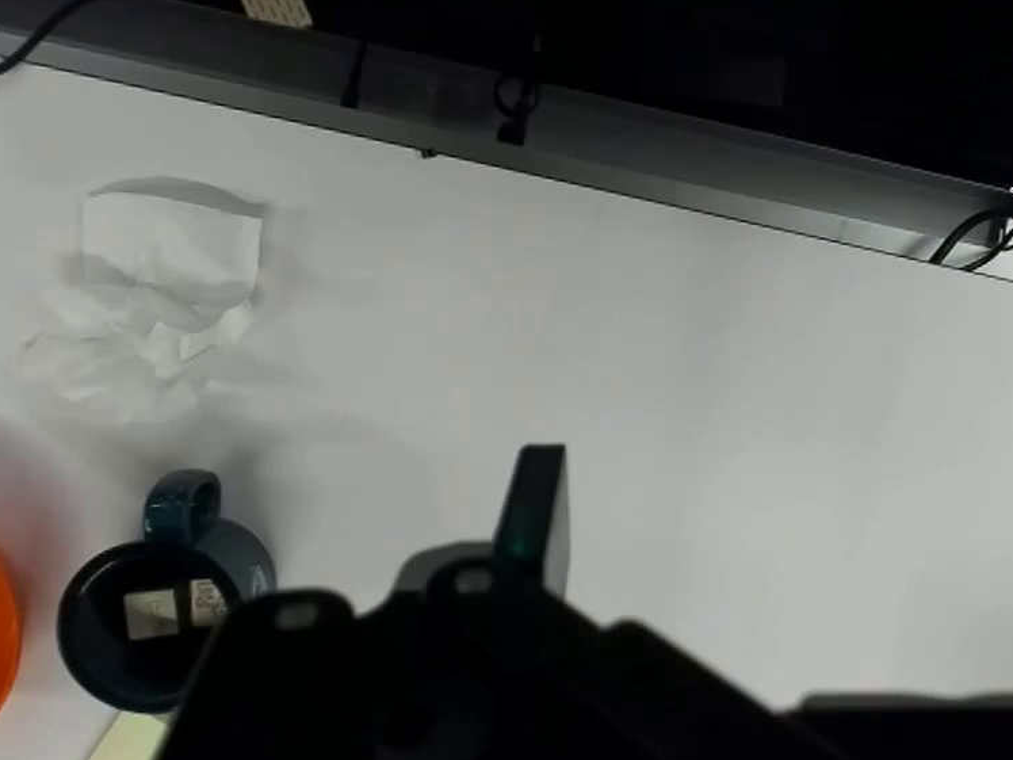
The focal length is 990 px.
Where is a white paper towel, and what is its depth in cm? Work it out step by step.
Position in the image: (152, 298)
Endpoints: (101, 419), (192, 203)
Size in the image = √((192 - 101)² + (419 - 203)²) = 234 px
Actual size ≈ 15.8 cm
Distance = focal length × actual size / size in the image = 990 × 15.8 / 234 = 66.8 cm
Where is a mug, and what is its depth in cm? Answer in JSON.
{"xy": [152, 592], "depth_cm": 57.2}
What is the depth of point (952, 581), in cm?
73.2
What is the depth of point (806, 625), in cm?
71.9
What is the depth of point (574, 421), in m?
0.695
